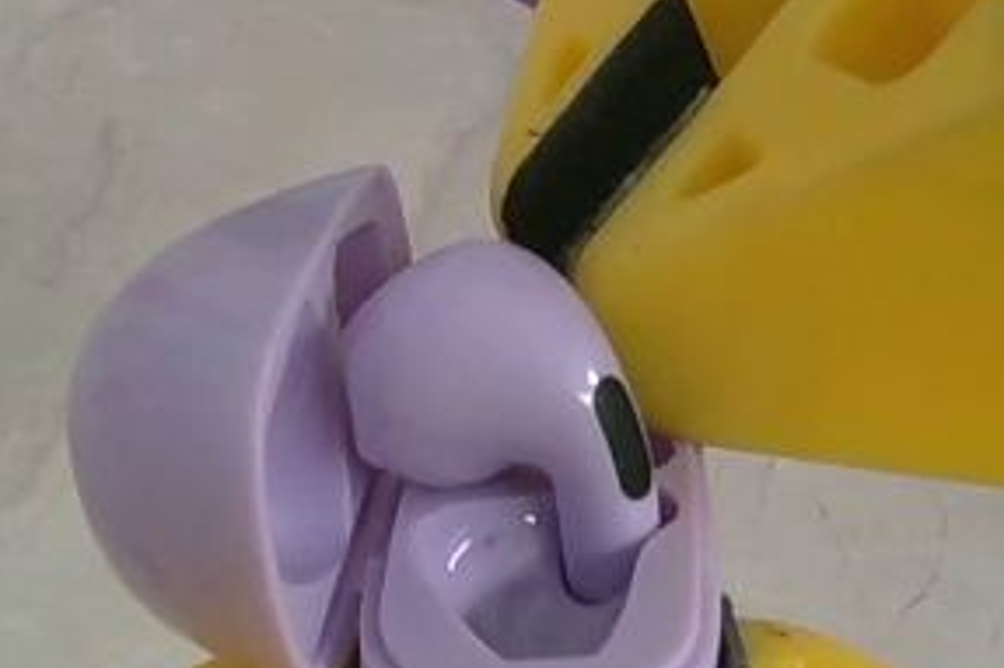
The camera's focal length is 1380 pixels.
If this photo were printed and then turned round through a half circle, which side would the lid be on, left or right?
right
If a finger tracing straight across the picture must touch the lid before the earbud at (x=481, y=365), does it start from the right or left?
left
